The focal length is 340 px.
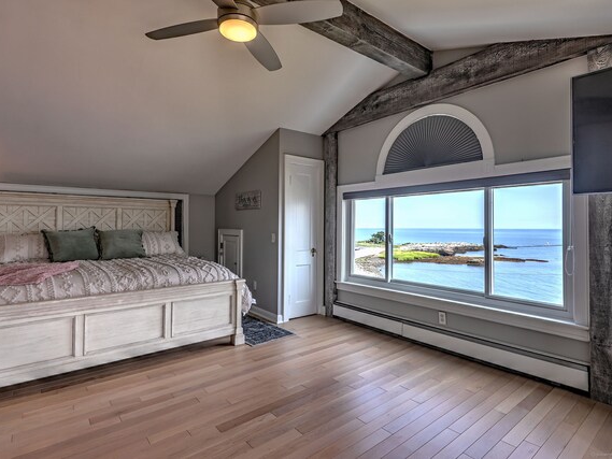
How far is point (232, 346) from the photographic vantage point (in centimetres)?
344

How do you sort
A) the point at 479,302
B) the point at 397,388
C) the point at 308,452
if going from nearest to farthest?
the point at 308,452
the point at 397,388
the point at 479,302

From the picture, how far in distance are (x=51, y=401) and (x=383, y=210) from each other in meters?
3.52

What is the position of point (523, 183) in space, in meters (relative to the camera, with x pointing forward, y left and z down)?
(2.83, -1.80, -0.38)

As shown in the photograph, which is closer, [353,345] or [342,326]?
[353,345]

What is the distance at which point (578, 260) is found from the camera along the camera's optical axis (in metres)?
2.54

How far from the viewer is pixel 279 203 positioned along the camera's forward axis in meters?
4.27

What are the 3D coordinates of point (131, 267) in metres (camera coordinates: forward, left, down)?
(3.30, 1.70, 0.37)

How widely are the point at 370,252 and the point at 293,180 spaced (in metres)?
1.35

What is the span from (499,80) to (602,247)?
159cm

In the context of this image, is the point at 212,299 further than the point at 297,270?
No

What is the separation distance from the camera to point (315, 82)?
3685 mm

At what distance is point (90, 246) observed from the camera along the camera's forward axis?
13.2 ft

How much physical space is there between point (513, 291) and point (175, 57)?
3.61 m

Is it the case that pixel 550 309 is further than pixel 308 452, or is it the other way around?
pixel 550 309

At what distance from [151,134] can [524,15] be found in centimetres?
364

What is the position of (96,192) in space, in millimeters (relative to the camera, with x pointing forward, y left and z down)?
(4722, 2933, -511)

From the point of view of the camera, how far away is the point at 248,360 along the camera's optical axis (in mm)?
3086

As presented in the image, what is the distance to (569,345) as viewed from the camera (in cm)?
258

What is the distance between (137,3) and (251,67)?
42.0 inches

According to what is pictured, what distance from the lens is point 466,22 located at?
8.55 feet

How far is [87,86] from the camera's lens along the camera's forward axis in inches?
120

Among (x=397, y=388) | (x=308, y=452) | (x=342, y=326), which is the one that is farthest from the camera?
(x=342, y=326)
